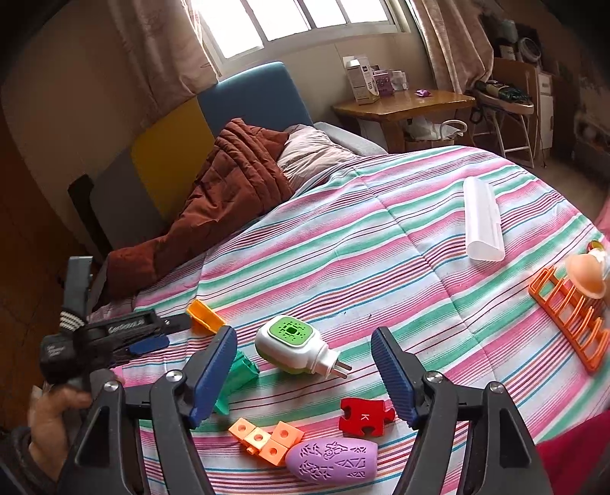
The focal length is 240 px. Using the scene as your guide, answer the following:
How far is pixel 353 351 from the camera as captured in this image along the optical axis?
214 millimetres

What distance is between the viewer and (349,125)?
105.4 centimetres

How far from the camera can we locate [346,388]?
0.191 m

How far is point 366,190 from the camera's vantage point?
385mm

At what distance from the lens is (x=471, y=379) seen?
0.144 metres

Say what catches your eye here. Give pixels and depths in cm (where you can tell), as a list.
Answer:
- orange rack (572, 320)
- scoop (203, 316): 29.6 cm
- wooden side table (403, 102): 69.4 cm
- clear white tube case (482, 223)

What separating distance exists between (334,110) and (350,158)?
2.346 feet

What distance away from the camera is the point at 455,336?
180 millimetres

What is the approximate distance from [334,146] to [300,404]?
56.5cm

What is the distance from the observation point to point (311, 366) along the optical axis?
0.626ft

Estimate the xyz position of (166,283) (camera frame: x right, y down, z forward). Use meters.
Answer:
(-0.277, 0.035, 0.417)

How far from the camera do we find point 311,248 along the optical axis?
0.336 meters

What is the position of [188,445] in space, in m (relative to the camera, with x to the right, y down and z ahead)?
(-0.031, 0.049, 0.044)

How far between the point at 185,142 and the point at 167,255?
24.10 inches

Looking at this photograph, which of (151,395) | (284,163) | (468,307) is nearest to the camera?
(151,395)

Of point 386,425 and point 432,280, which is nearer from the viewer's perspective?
point 386,425

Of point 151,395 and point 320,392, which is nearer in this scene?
point 151,395

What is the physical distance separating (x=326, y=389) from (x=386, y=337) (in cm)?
12.4
